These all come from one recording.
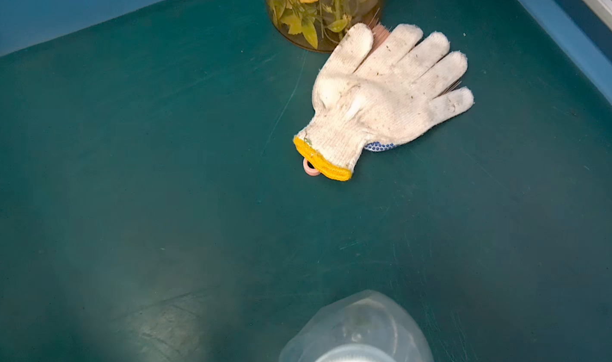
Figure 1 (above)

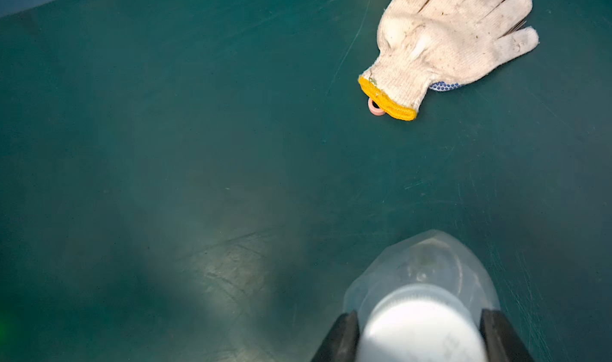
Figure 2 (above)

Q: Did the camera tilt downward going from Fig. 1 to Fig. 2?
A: Yes
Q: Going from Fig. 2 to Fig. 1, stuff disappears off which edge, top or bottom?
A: Bottom
